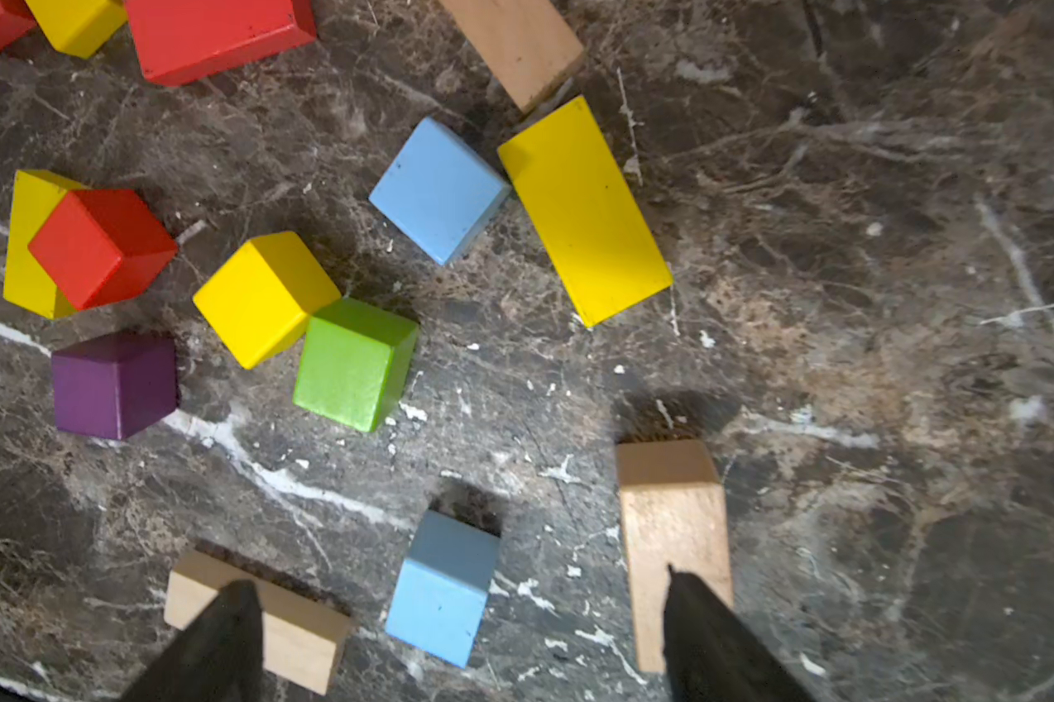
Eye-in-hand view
<question>To correct an aim that landed on the green cube at column 357, row 353 when the yellow brick at column 567, row 178 was the target, which way in the image should it move, left or right?</question>
<answer>right</answer>
<question>If a printer prints this photo starting from its bottom edge, which of the green cube at column 357, row 353 or the blue cube at column 440, row 192 gets printed first?</question>
<answer>the green cube</answer>
<question>In a Ken Burns effect going from the green cube at column 357, row 353 to the yellow brick at column 567, row 178, does the view drift right or left?</question>
<answer>right</answer>
<question>Suppose the gripper picks items starting from the bottom of the frame and working up. Which of the blue cube at column 440, row 192 or the green cube at column 357, row 353 does it pick first?</question>
<answer>the green cube</answer>
